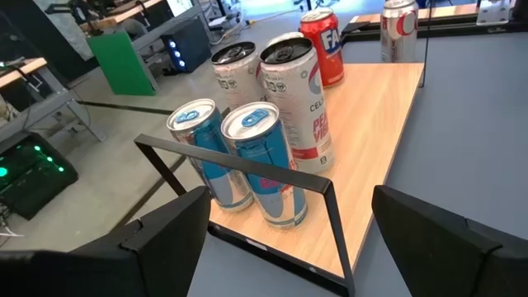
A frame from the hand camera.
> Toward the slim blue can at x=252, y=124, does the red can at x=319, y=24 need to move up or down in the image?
Down.
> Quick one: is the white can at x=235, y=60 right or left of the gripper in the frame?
Left.
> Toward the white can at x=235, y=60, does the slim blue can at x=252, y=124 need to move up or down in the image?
Up.
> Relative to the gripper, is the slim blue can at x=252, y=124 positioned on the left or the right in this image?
Left.
